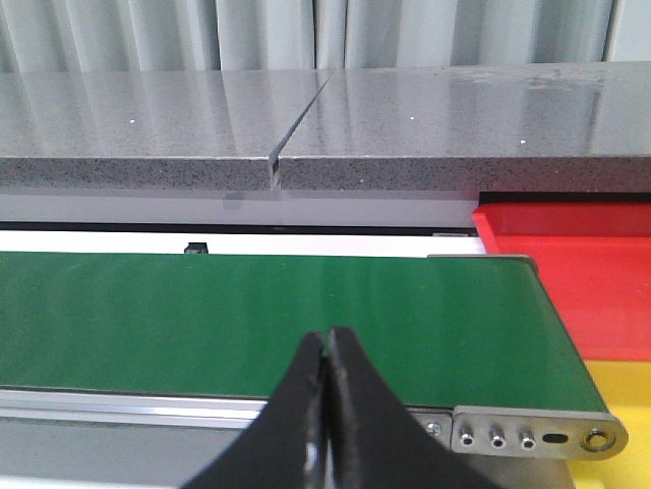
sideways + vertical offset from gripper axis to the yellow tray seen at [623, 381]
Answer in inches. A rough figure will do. The in-plane displacement from the gripper axis to the yellow tray seen at [623, 381] amounts to 8 in right and 5 in down.
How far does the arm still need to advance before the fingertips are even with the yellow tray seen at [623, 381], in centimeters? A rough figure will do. The yellow tray seen at [623, 381] is 18 cm ahead.
